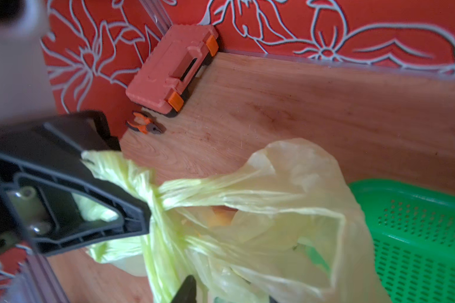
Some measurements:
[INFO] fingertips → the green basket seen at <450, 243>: 31cm
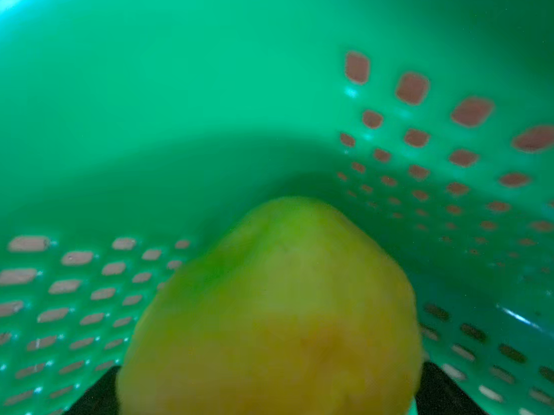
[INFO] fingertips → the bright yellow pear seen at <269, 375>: 3cm
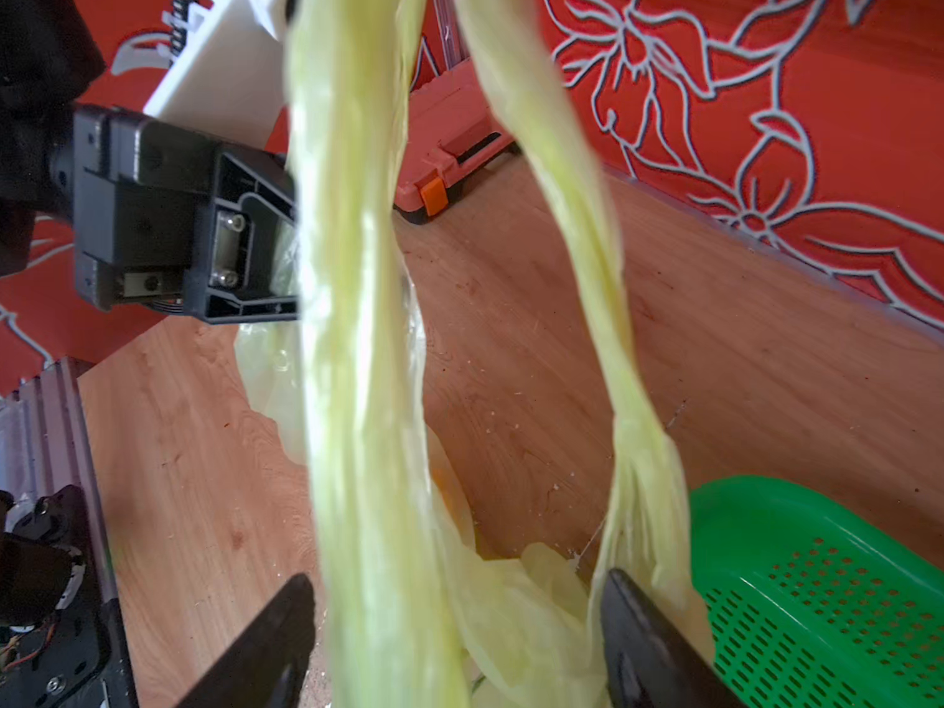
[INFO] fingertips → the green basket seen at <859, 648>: 34cm
